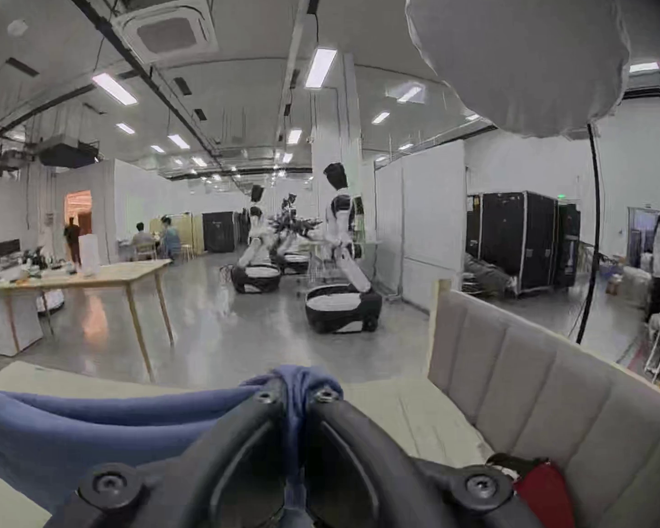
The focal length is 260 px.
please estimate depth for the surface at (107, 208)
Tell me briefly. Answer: Looks like 4.8 m.
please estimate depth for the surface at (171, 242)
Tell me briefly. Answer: Looks like 5.6 m.
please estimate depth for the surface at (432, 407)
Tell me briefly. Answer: Looks like 0.7 m.
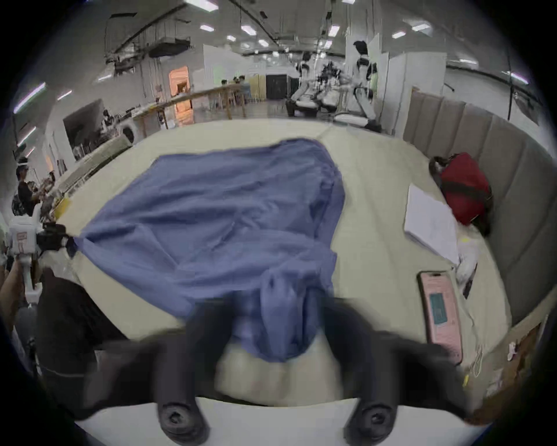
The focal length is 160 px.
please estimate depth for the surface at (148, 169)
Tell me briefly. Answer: Looks like 0.5 m.
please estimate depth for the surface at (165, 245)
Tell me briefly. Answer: Looks like 0.2 m.
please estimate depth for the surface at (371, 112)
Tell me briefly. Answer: Looks like 1.7 m.
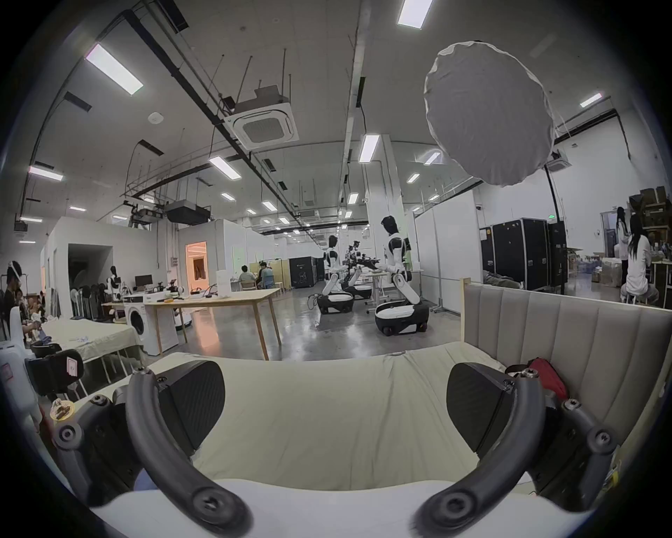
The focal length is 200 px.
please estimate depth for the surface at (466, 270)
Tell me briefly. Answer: Looks like 2.4 m.
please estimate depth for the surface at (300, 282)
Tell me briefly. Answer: Looks like 8.5 m.
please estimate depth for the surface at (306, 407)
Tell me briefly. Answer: Looks like 0.6 m.
